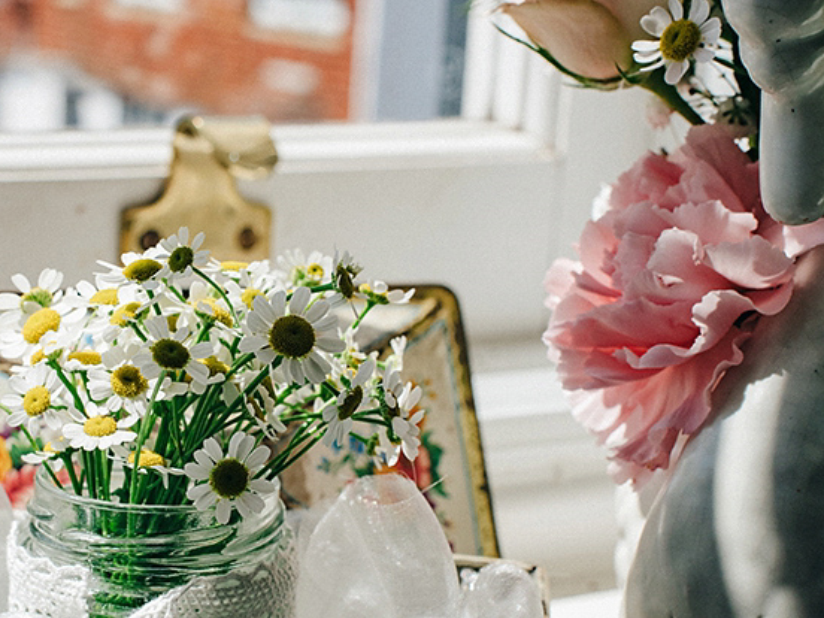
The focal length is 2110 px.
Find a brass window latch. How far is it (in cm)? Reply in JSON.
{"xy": [209, 190], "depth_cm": 70.8}
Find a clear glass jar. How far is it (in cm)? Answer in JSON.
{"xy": [157, 566], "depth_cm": 50.4}
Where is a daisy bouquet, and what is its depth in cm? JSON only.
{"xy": [187, 376], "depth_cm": 49.0}
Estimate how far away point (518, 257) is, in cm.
78.4
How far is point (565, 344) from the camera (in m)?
0.53
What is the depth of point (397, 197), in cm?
75.4
